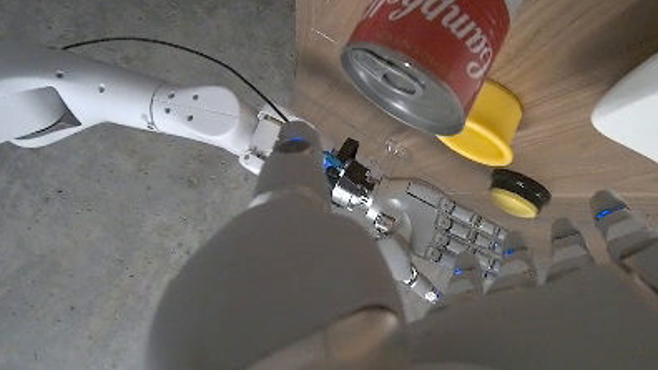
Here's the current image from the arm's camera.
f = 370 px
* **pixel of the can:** (446, 4)
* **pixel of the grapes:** Not visible.
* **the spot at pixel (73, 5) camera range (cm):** 99.8
